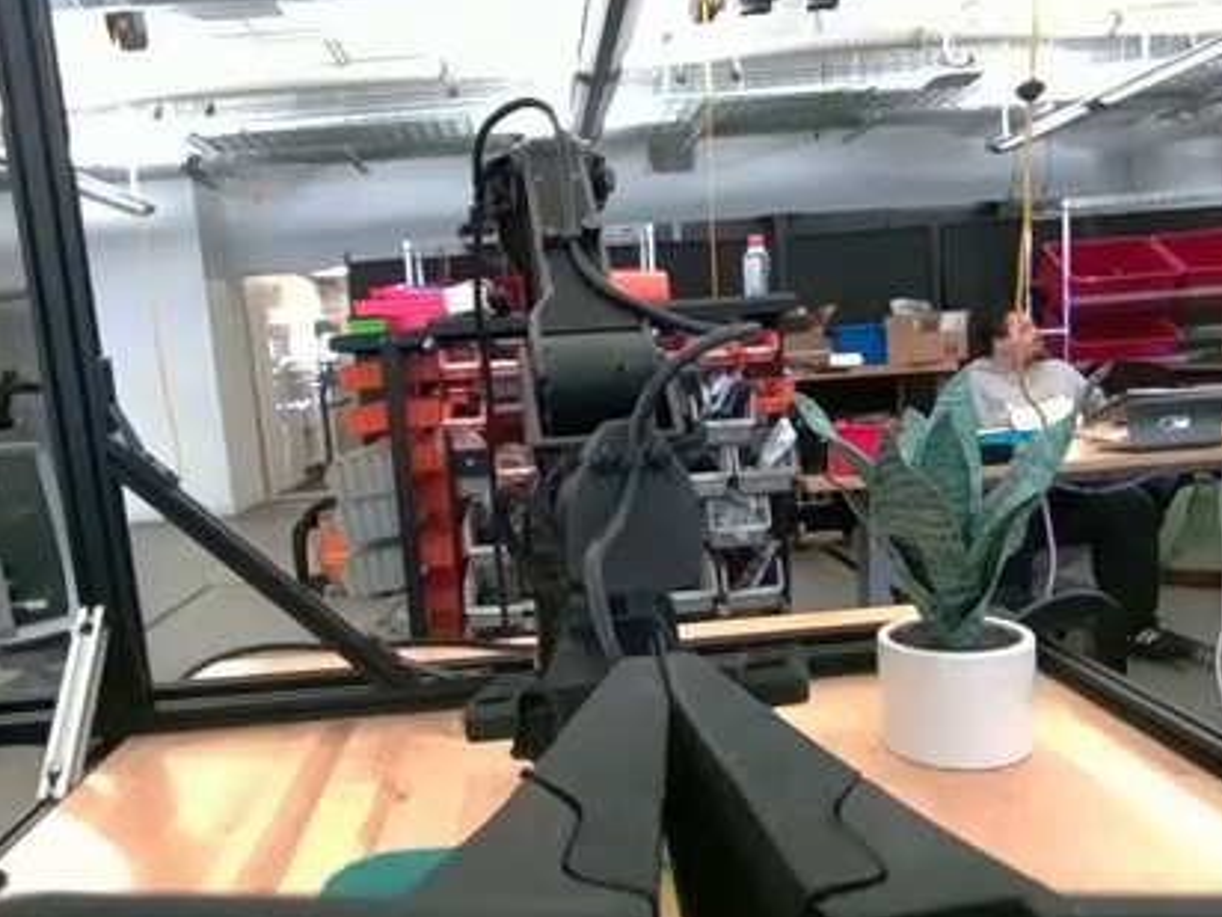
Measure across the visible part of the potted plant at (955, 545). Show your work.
Physical span ~ 22.3 cm
Edge pixels: (934, 405), (989, 766)
Span in pixels = sqrt((989 - 934)**2 + (766 - 405)**2) = 365 px
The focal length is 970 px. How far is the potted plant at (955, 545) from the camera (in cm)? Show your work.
Distance = focal length * physical span / span in pixels = 970 * 22.3 / 365 = 59.3 cm
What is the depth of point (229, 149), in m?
4.745
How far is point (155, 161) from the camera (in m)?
4.651
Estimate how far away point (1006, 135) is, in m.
4.722
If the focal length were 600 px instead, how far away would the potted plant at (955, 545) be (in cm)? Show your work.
Distance = focal length * physical span / span in pixels = 600 * 22.3 / 365 = 36.7 cm
